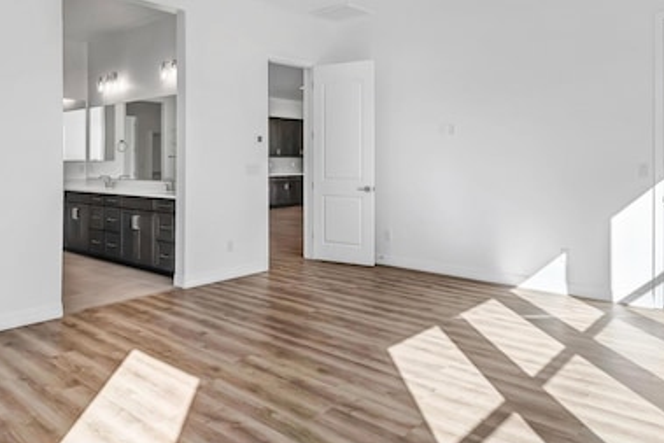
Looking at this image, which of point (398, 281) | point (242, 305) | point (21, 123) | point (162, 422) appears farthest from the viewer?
point (398, 281)

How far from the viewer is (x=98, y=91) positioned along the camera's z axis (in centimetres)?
725

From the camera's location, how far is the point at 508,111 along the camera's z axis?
5.33m

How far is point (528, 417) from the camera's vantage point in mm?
2736

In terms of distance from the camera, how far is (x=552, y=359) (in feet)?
11.5

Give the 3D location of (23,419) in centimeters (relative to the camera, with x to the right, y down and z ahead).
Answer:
(-146, 93, 253)

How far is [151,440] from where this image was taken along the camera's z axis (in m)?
2.40

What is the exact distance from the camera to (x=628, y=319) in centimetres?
440

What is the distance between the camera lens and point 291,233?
29.6ft

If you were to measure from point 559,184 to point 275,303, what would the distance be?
9.31ft

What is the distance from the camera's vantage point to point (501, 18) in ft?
17.2

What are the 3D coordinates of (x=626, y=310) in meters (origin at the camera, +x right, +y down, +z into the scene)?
(2.40, 0.71, 4.67)

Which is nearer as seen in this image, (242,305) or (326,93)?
(242,305)

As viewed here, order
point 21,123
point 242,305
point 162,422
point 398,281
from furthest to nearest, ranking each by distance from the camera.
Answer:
point 398,281 > point 242,305 > point 21,123 > point 162,422

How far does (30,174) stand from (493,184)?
4.21 meters

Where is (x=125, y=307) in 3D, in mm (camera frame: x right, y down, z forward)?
(-1734, 704, 4428)

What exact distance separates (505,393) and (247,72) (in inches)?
156

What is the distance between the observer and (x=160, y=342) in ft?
11.8

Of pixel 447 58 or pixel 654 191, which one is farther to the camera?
pixel 447 58

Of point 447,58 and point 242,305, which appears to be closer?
point 242,305

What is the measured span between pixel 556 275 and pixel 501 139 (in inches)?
54.6

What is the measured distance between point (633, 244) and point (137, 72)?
5.81 m

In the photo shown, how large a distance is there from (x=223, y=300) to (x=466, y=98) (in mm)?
3201
